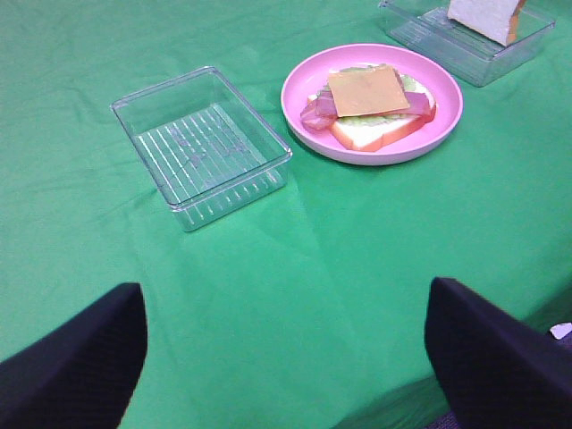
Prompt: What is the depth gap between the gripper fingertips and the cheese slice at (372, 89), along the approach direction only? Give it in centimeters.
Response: 43.0 centimeters

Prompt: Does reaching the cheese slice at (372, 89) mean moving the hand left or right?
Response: Right

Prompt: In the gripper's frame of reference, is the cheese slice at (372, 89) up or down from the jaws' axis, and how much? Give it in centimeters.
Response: Up 0.3 centimeters

